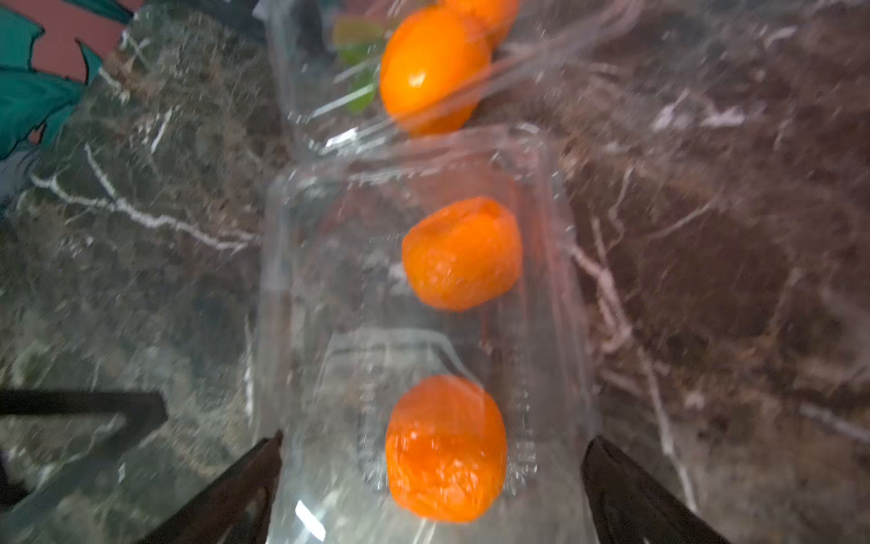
Please give the three-axis offset from the jaws to the orange at (436, 53).

Right: 0.1 cm, then up: 11.2 cm, then forward: 10.9 cm.

Forward distance along the gripper's pointing direction, fingertips to the container at (355, 341)?

Approximately 9.3 cm.

Is the container at (355, 341) leftwards compared to the claw?

Yes.

